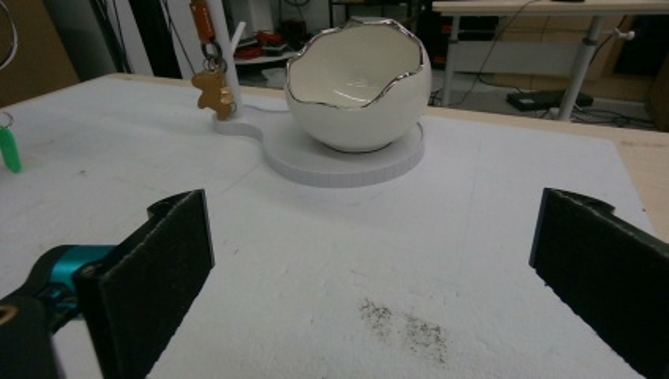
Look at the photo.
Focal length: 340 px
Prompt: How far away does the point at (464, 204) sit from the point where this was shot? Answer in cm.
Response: 28 centimetres from the camera.

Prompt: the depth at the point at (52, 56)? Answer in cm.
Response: It's about 163 centimetres away.

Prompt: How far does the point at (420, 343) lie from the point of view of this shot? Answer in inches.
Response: I'd estimate 7 inches.

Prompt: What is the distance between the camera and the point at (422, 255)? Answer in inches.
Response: The point at (422, 255) sits about 9 inches away.

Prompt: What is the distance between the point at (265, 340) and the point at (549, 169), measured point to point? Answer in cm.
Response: Straight line: 28 centimetres.

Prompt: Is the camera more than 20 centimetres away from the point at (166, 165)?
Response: yep

